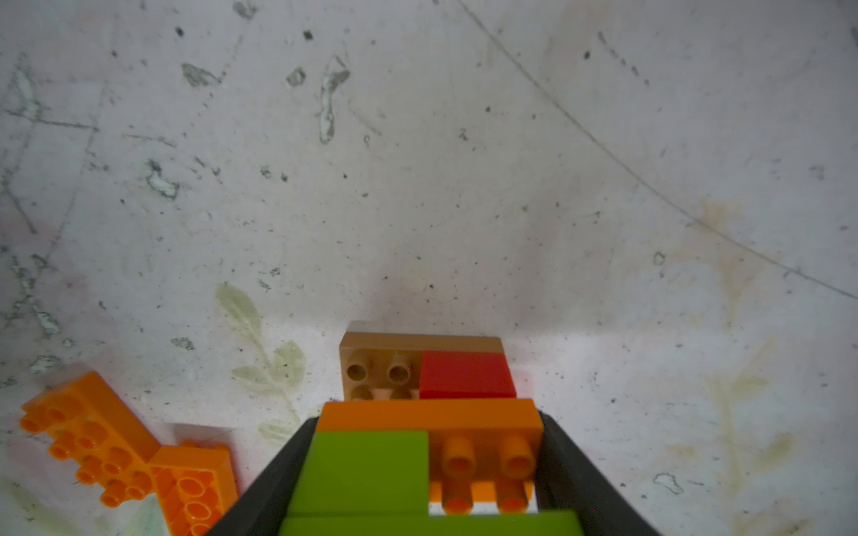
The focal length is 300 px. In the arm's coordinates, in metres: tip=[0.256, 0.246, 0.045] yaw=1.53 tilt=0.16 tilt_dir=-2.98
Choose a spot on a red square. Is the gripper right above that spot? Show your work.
Red square: pixel (457, 374)
Going straight down, the gripper lands at: (426, 433)
Gap right in the image ≈ 0.010 m
Gap up in the image ≈ 0.011 m
Image right, in the arm's axes = (cos(yaw), sin(yaw)) = (cos(1.53), sin(1.53)) = (0.041, 0.999)
Image up, in the arm's axes = (-sin(yaw), cos(yaw)) = (-0.999, 0.041)
Move = gap right × image right + gap up × image up = 0.010 × (0.041, 0.999) + 0.011 × (-0.999, 0.041) = (-0.011, 0.010) m
New position = tip + move = (0.256, 0.246) + (-0.011, 0.010) = (0.245, 0.256) m
Distance to move = √((-0.011)² + 0.010²) = 0.015 m
Lined up (within 0.02 m)? 0.015 < 0.02, so yes
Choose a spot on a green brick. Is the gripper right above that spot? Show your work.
Green brick: pixel (364, 473)
Going straight down, the gripper lands at: (426, 433)
Gap right in the image ≈ -0.014 m
Gap up in the image ≈ 0.009 m (measured parallel to the ground, though from here the point appears below the landing spot)
Image right, in the arm's axes = (cos(yaw), sin(yaw)) = (cos(1.53), sin(1.53)) = (0.041, 0.999)
Image up, in the arm's axes = (-sin(yaw), cos(yaw)) = (-0.999, 0.041)
Move = gap right × image right + gap up × image up = -0.014 × (0.041, 0.999) + 0.009 × (-0.999, 0.041) = (-0.010, -0.014) m
New position = tip + move = (0.256, 0.246) + (-0.010, -0.014) = (0.246, 0.232) m
Distance to move = √((-0.010)² + (-0.014)²) = 0.017 m
Lined up (within 0.02 m)? 0.017 < 0.02, so yes
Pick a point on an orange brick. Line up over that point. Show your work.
Orange brick: pixel (192, 471)
Going straight down, the gripper lands at: (426, 433)
Gap right in the image ≈ -0.110 m
Gap up in the image ≈ -0.054 m
Image right, in the arm's axes = (cos(yaw), sin(yaw)) = (cos(1.53), sin(1.53)) = (0.041, 0.999)
Image up, in the arm's axes = (-sin(yaw), cos(yaw)) = (-0.999, 0.041)
Move = gap right × image right + gap up × image up = -0.110 × (0.041, 0.999) + (-0.054) × (-0.999, 0.041) = (0.049, -0.112) m
New position = tip + move = (0.256, 0.246) + (0.049, -0.112) = (0.305, 0.134) m
Distance to move = √(0.049² + (-0.112)²) = 0.122 m
Lined up before the move (within 0.02 m)? 0.122 ≥ 0.02, so no
